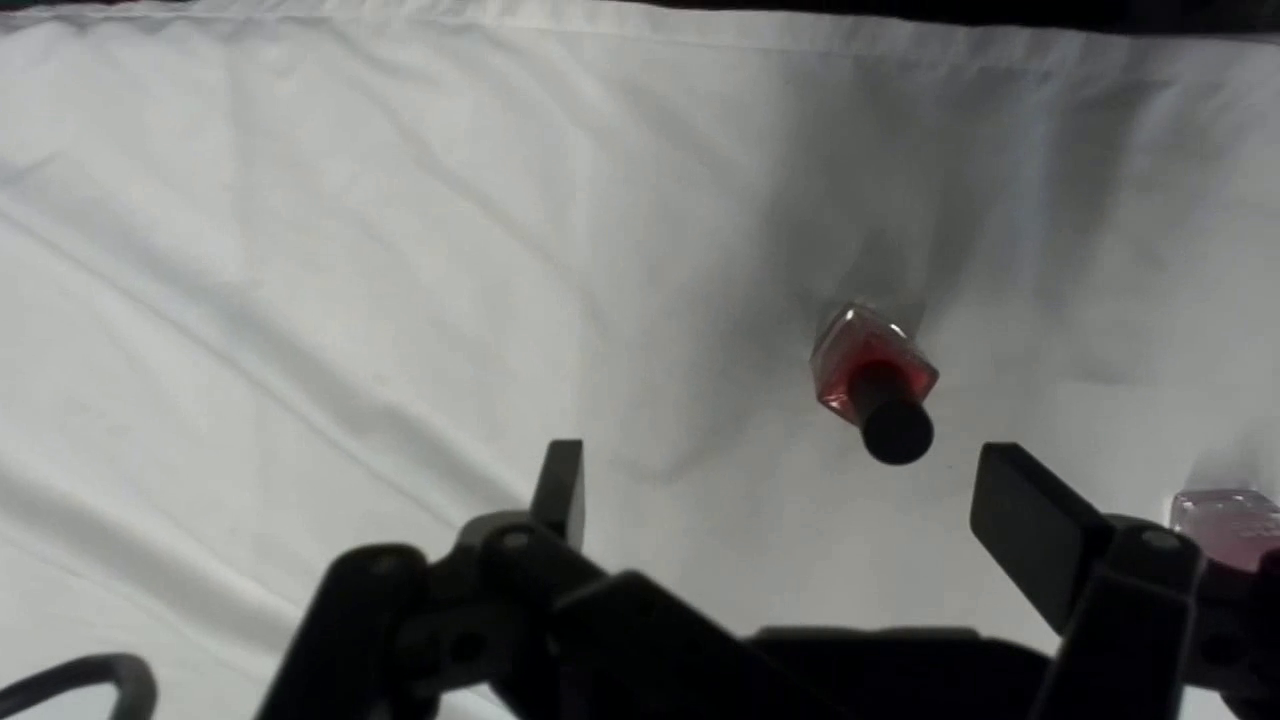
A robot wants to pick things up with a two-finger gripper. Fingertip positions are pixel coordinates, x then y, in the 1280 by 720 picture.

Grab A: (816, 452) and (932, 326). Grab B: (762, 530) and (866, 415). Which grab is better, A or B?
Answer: A

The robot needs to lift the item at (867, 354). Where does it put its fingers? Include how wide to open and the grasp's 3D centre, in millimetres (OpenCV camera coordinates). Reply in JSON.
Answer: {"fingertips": [[802, 421], [953, 361]], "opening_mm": 46, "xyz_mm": [67, 8, 213]}

